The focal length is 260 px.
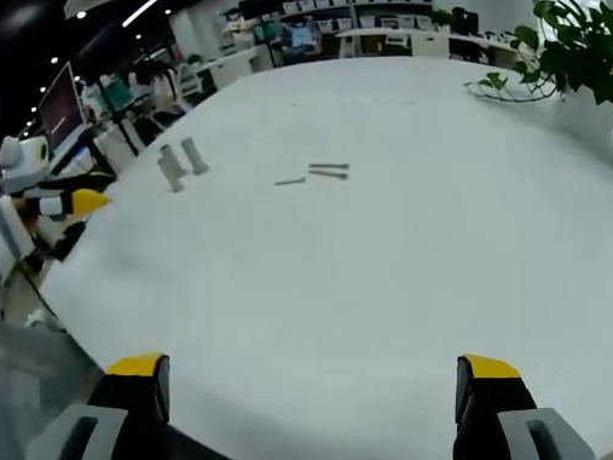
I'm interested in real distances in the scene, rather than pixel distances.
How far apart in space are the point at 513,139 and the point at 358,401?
43.2 cm

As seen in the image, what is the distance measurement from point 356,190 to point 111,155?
84.75 inches

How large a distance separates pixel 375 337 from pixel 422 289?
2.12 inches

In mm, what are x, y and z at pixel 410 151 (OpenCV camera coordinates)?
(138, -106, 313)

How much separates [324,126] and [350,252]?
0.273 meters

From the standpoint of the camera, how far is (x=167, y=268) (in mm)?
263

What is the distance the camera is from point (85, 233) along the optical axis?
0.404 metres

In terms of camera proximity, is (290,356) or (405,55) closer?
(290,356)

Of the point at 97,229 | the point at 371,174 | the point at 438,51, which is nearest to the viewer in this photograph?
the point at 371,174

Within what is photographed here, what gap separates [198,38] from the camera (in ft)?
13.061

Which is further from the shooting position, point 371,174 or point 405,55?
point 405,55

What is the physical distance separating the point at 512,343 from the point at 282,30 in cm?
475.5

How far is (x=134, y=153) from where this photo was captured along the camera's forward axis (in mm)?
1678

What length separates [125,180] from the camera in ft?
1.696

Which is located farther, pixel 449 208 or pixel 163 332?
pixel 449 208

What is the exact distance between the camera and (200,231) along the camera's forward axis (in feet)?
0.964

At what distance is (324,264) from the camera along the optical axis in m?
0.221

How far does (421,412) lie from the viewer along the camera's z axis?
122 mm

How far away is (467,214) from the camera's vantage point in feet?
0.727

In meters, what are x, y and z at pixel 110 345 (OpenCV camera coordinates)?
(-0.221, 0.125, 0.203)

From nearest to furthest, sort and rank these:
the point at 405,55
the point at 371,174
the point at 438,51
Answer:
the point at 371,174 → the point at 438,51 → the point at 405,55

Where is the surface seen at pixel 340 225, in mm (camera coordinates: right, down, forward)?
(33, -4, 248)

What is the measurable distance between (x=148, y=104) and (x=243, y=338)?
2.570 m
